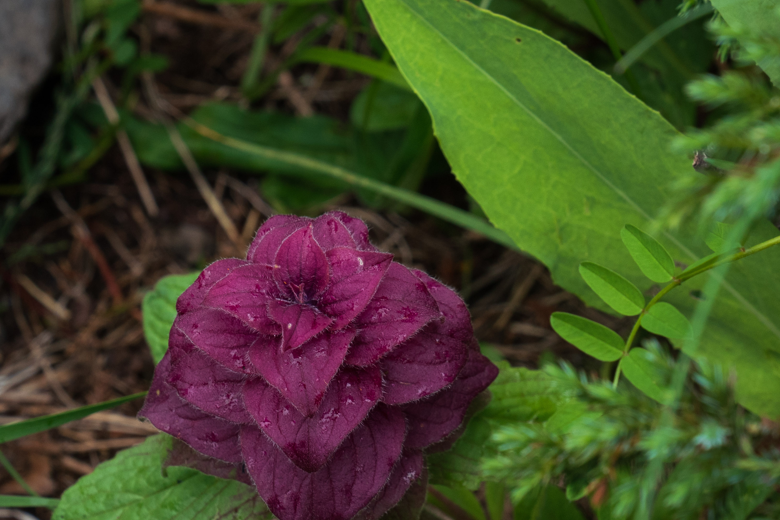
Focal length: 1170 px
farther from camera: the plant rosette or the broad lance-shaped leaf seen at column 614, row 188?
a) the plant rosette
b) the broad lance-shaped leaf
-> b) the broad lance-shaped leaf
whats closer to the camera point column 132, row 182 or the bright green leaf seen at column 153, row 504
a) point column 132, row 182
b) the bright green leaf seen at column 153, row 504
-> b) the bright green leaf seen at column 153, row 504
Please tell me the depth of point column 276, row 409 as seen from the camera.
a) 37.8 centimeters
b) 9.3 centimeters
c) 18.8 centimeters
-> c) 18.8 centimeters
Compute the depth of point column 328, row 286 in camera coordinates.
a) 10.1 centimeters
b) 19.2 centimeters
-> b) 19.2 centimeters
Estimate the true distance between the broad lance-shaped leaf seen at column 614, row 188 and the bright green leaf seen at column 153, row 504.
a) 2.3 centimeters
b) 10.5 centimeters
c) 4.9 centimeters
-> b) 10.5 centimeters
